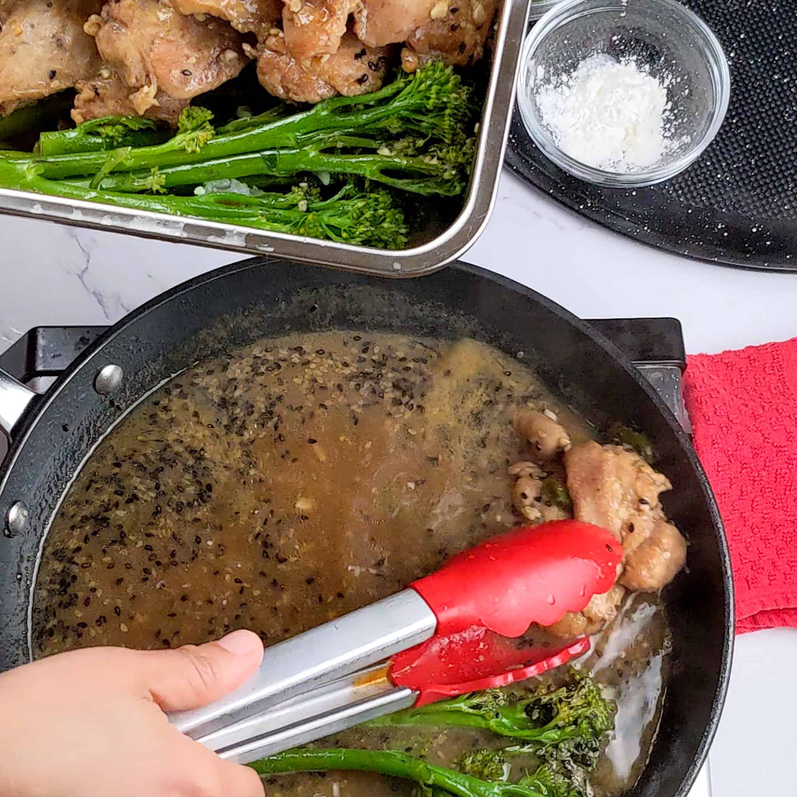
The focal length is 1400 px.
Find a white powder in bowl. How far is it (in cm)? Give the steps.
Pixel: (608, 114)
Opposite edges: (535, 81), (682, 142)
Size in pixels = sqrt((682 - 535)^2 + (142 - 81)^2) = 159 px
Real size: about 7.5 cm
Depth = focal length * real size / size in pixels = 1400 * 7.5 / 159 = 66.0 cm
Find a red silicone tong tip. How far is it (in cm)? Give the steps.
Pixel: (522, 578)
Opposite edges: (429, 605), (621, 549)
Size in pixels = sqrt((621 - 429)^2 + (605 - 549)^2) = 200 px
Real size: about 7.7 cm
Depth = focal length * real size / size in pixels = 1400 * 7.7 / 200 = 53.9 cm
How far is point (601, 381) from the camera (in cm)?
60.5
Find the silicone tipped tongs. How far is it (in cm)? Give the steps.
Pixel: (415, 641)
Opposite edges: (198, 740), (619, 549)
Size in pixels = sqrt((619 - 198)^2 + (740 - 549)^2) = 462 px
Real size: about 17.8 cm
Depth = focal length * real size / size in pixels = 1400 * 17.8 / 462 = 53.9 cm
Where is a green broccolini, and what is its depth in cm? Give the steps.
Pixel: (325, 119)
Opposite edges: (41, 173), (472, 100)
Size in pixels = sqrt((472 - 41)^2 + (173 - 100)^2) = 437 px
Real size: about 16.9 cm
Depth = focal length * real size / size in pixels = 1400 * 16.9 / 437 = 54.1 cm
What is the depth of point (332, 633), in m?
0.51
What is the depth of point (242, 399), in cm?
62.3
